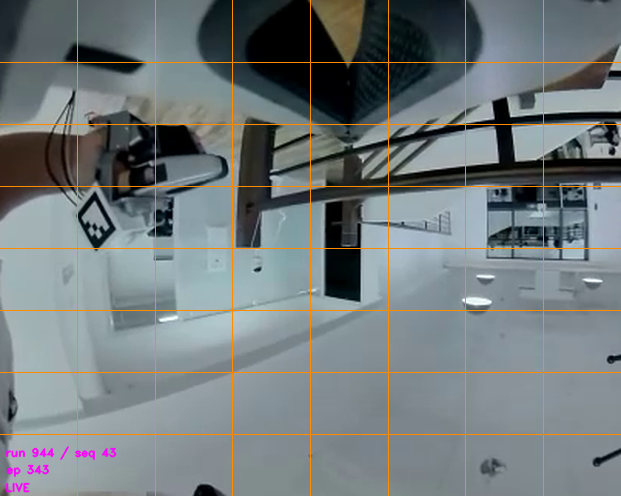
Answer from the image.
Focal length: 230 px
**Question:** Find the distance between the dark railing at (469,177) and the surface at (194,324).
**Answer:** 3.74 meters

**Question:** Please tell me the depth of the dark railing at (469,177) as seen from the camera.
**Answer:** 0.69 meters

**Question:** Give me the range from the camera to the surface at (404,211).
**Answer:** 2.41 meters

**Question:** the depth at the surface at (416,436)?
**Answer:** 2.13 meters

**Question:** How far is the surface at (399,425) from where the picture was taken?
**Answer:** 2.37 meters

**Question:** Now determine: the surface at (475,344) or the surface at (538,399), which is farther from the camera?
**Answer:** the surface at (475,344)

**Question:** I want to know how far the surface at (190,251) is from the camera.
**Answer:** 3.23 meters

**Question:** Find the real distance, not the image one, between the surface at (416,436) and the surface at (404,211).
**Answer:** 2.72 meters

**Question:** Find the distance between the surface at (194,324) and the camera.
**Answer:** 3.31 meters

